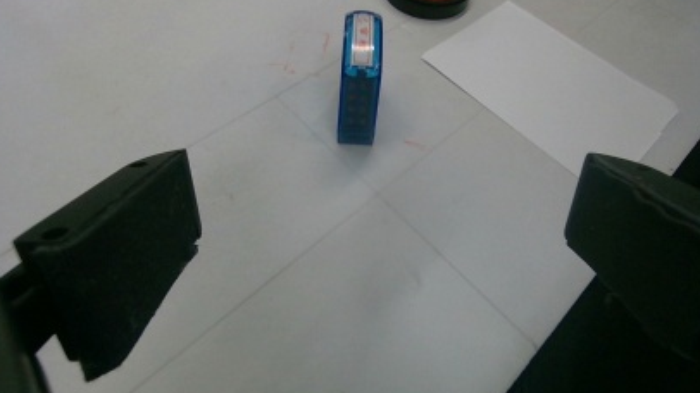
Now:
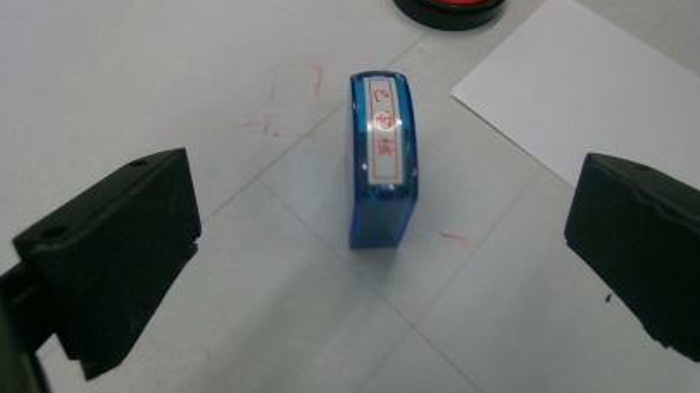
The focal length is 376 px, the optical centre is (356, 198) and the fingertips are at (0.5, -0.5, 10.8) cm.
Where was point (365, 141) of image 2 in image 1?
[350, 51]
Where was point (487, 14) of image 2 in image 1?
[453, 8]
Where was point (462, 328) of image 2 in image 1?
[414, 198]
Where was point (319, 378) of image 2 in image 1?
[307, 218]
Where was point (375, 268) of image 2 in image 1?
[354, 156]
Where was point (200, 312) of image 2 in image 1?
[227, 172]
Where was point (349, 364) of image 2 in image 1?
[328, 213]
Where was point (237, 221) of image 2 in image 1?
[259, 120]
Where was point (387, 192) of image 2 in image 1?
[361, 70]
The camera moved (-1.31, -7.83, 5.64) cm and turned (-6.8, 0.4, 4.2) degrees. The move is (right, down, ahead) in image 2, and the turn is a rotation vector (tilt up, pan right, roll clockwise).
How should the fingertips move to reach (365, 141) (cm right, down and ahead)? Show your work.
In image 1: (350, 51)
Lens distortion: small
Corrected for the turn = (350, 51) rotated by (6.8, -0.4, -4.2) degrees = (334, -2)
Disparity in y = -2 - 141 = -143 px
Pixels from centre = -2 - 198 = -200 px
Depth = (focal length * move down - pixels from centre * move ahead) / disparity = (376 * (-7.83) - (-200) * 5.64) / (-143) = (-2944.08 - (-1128)) / (-143) = -1816.08 / (-143) = 12.7 cm
Right of the camera = (x - centre x) * depth / focal length = (365 - 356) * 12.7 / 376 = 0.3 cm
Down from the camera = (y - centre y) * depth / focal length = (141 - 198) * 12.7 / 376 = -1.9 cm
From the fingertips = (right, down, depth) - fingertips = (0.3, -1.9, 12.7) - (0.5, -0.5, 10.8) = (-0.2, -1.4, 1.9) cm
Between the fingers? no
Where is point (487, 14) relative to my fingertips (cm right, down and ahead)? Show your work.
In image 1: (453, 8)
Lens distortion: small
Corrected for the turn = (453, 8) rotated by (6.8, -0.4, -4.2) degrees = (440, -59)
Disparity in y = -59 - 14 = -73 px
Pixels from centre = -59 - 198 = -257 px
Depth = (focal length * move down - pixels from centre * move ahead) / disparity = (376 * (-7.83) - (-257) * 5.64) / (-73) = (-2944.08 - (-1449.48)) / (-73) = -1494.6 / (-73) = 20.5 cm
Right of the camera = (x - centre x) * depth / focal length = (487 - 356) * 20.5 / 376 = 7.1 cm
Down from the camera = (y - centre y) * depth / focal length = (14 - 198) * 20.5 / 376 = -10.0 cm
From the fingertips = (right, down, depth) - fingertips = (7.1, -10.0, 20.5) - (0.5, -0.5, 10.8) = (6.6, -9.5, 9.7) cm
Between the fingers? no
